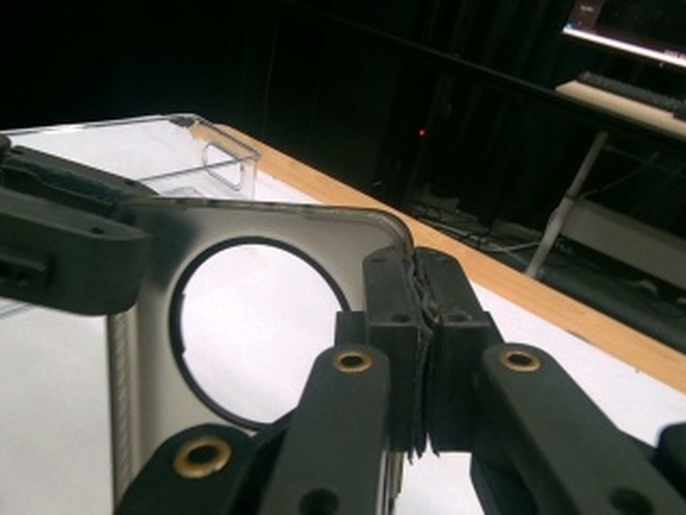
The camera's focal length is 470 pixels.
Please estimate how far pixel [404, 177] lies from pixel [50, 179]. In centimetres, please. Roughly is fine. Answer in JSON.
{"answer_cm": 155}

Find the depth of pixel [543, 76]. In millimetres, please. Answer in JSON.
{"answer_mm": 1787}

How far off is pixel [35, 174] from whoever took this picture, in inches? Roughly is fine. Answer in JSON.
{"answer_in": 5}

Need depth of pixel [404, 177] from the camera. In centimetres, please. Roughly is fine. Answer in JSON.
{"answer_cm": 161}

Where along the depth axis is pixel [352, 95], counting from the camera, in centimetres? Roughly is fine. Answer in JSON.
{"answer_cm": 151}

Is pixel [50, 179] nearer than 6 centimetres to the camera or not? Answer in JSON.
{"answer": false}

